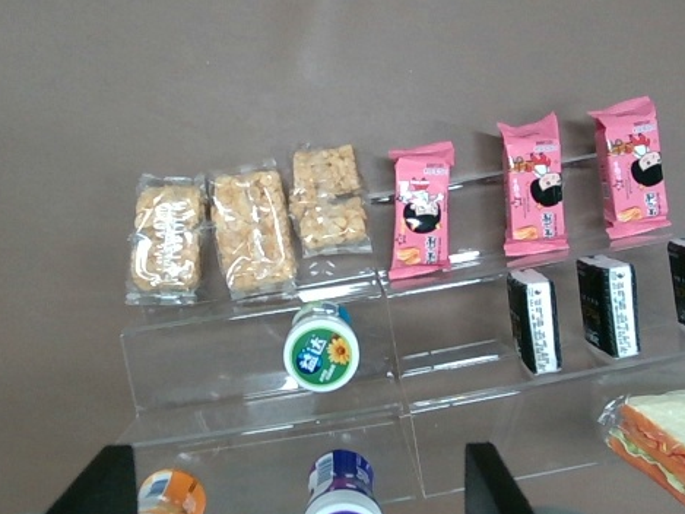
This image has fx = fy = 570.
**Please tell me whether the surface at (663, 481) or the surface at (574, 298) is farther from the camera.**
surface at (574, 298)

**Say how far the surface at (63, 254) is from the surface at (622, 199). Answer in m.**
0.542

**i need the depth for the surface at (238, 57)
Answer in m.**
0.551

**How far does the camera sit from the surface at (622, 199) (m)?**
0.509

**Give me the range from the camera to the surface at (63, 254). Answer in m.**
0.566

